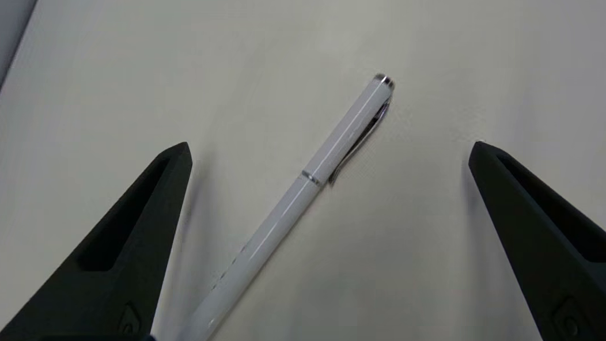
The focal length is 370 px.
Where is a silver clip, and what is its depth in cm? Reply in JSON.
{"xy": [379, 114], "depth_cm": 14.4}
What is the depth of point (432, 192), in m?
0.137
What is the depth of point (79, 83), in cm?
15.8
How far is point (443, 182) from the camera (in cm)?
13.8
